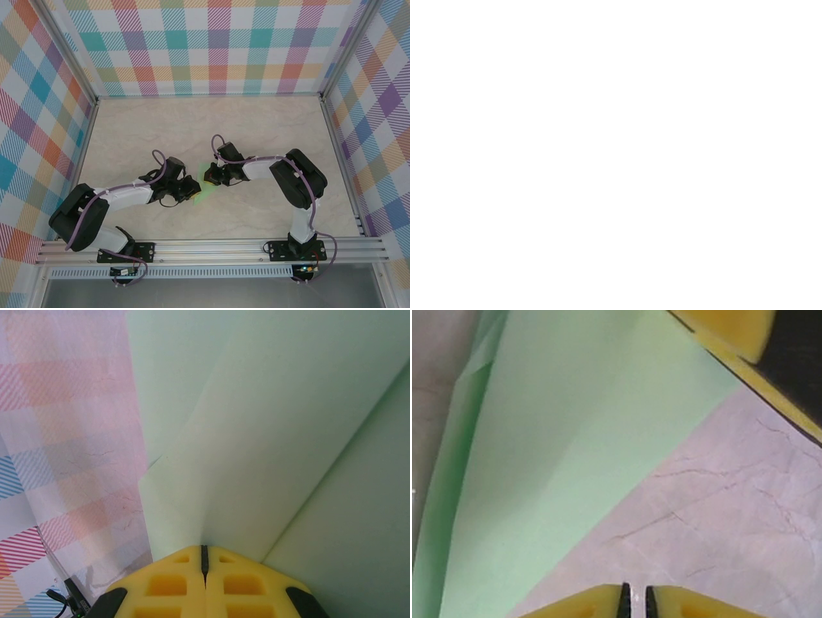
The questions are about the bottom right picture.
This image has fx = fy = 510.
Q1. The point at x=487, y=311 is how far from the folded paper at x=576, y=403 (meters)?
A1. 0.03 meters

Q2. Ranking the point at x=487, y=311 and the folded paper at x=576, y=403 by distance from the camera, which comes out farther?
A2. The folded paper at x=576, y=403

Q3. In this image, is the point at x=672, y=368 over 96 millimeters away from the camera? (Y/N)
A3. Y

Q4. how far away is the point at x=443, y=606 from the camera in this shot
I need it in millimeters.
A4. 118 millimeters

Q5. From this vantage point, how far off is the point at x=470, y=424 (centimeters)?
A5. 10 centimeters

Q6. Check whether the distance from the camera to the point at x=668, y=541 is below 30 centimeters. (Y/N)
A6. Y

